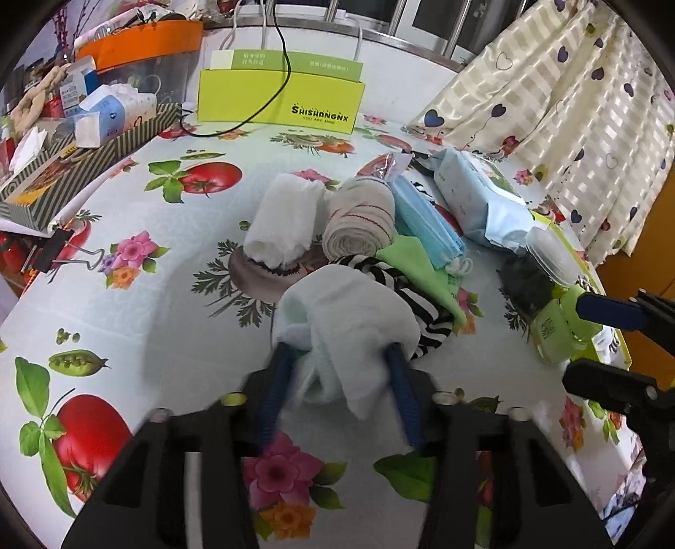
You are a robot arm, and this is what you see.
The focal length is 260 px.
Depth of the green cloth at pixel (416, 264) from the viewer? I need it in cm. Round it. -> 15 cm
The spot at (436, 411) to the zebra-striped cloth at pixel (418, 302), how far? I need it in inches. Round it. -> 3 in
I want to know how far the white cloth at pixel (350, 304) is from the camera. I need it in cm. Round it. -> 11 cm
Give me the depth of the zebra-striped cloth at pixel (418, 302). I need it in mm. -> 137 mm
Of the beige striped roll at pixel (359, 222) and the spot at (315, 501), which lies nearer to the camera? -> The spot at (315, 501)
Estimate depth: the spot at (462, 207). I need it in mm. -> 250 mm
